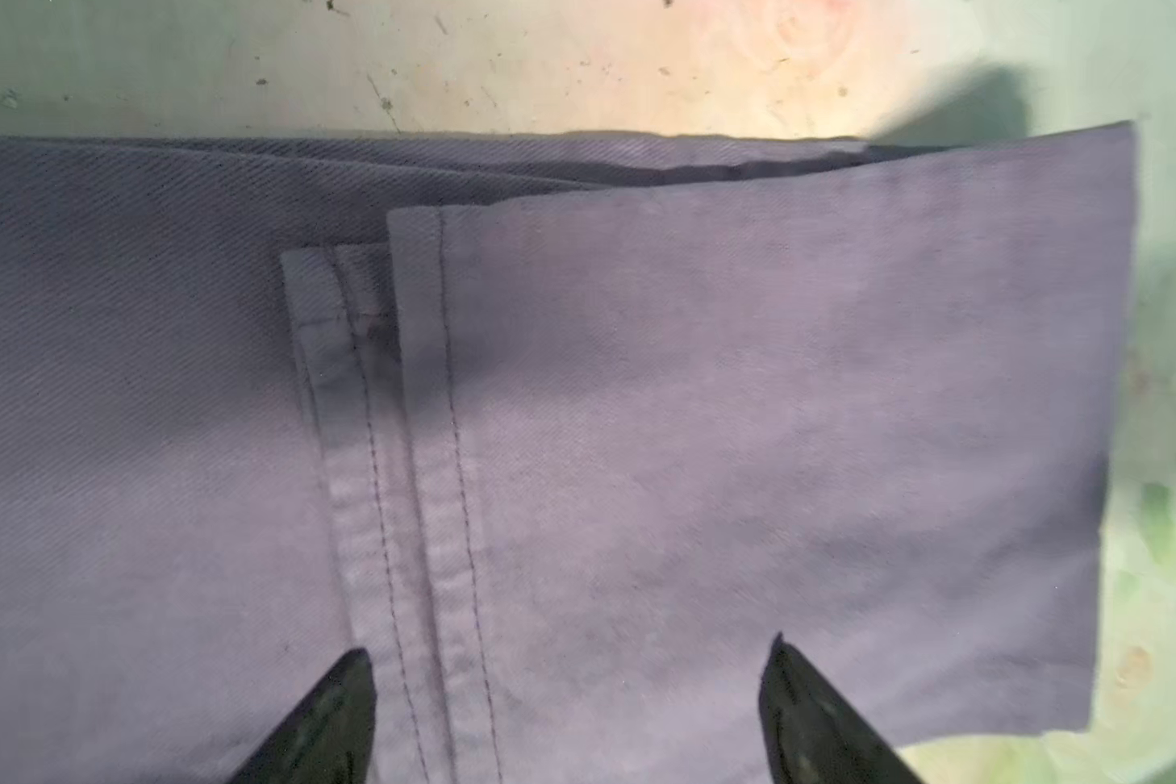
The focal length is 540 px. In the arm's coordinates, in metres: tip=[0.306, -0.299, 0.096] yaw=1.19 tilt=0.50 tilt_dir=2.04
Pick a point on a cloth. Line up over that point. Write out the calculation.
Cloth: at (104, 556)
Spot straight below the gripper: (499, 501)
Gap right in the picture ~ -0.098 m
Gap up in the picture ~ -0.007 m
Picture right, in the arm's axes = (cos(yaw), sin(yaw)) = (cos(1.19), sin(1.19)) = (0.372, 0.928)
Picture up, in the arm's axes = (-sin(yaw), cos(yaw)) = (-0.928, 0.372)
Move = gap right * picture right + gap up * picture up = -0.098 * (0.372, 0.928) + (-0.007) * (-0.928, 0.372) = (-0.030, -0.094) m
New position = tip + move = (0.306, -0.299) + (-0.030, -0.094) = (0.276, -0.393) m
Length of the move = sqrt((-0.030)**2 + (-0.094)**2) = 0.099 m
Lined up already (within 0.02 m)? 0.099 >= 0.02, so no
